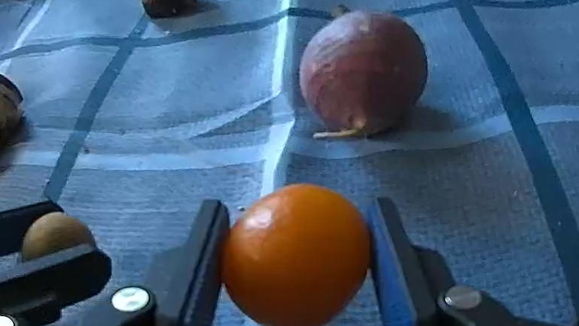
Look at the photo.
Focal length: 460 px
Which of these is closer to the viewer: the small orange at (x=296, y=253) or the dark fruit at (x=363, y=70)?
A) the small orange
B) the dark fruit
A)
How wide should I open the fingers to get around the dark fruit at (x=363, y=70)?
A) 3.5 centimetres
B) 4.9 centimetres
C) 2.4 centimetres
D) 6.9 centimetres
B)
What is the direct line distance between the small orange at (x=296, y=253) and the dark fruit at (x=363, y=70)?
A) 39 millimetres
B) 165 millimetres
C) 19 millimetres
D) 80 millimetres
D)
